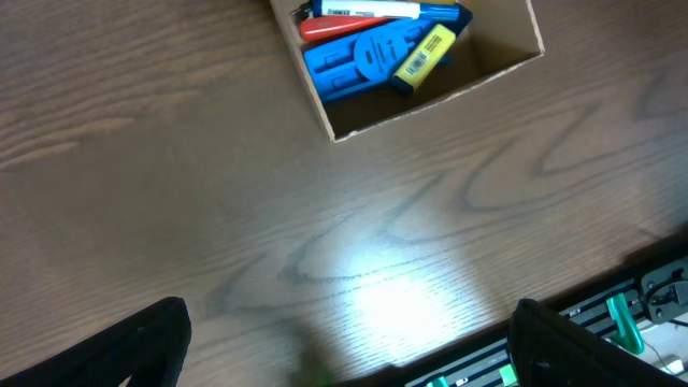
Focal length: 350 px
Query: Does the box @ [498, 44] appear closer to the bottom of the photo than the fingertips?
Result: No.
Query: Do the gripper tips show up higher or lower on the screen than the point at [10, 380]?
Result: Higher.
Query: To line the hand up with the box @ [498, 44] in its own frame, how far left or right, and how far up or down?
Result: Right: 14.7 centimetres and up: 5.4 centimetres.
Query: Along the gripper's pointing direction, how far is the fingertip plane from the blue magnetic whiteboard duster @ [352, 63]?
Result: About 29.2 centimetres.
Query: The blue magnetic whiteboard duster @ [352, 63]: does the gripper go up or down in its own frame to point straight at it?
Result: Up.
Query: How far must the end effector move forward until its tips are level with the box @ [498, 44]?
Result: About 29.4 centimetres.
